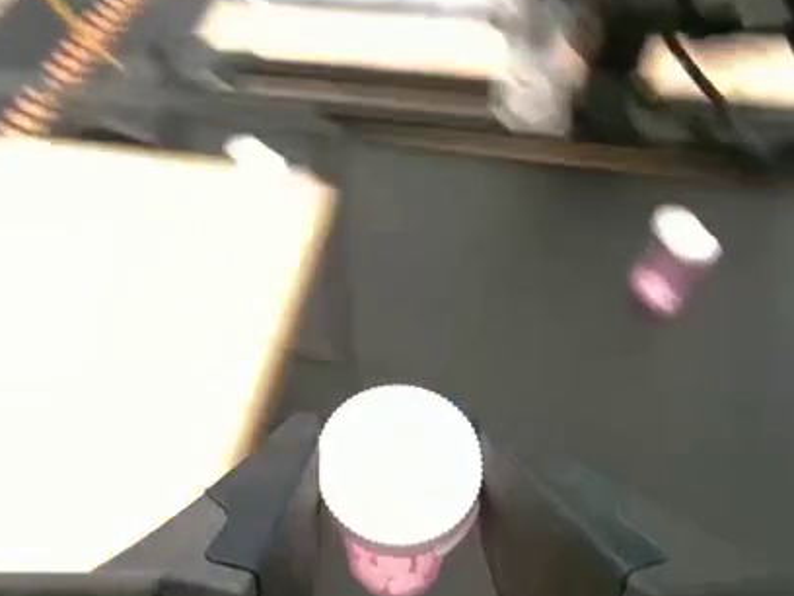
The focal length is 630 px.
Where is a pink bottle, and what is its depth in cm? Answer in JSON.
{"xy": [684, 250], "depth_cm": 38.7}
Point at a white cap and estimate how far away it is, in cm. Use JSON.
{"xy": [397, 443], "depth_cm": 10.6}
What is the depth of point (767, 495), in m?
0.356
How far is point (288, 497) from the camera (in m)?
0.075
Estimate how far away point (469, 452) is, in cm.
10.4
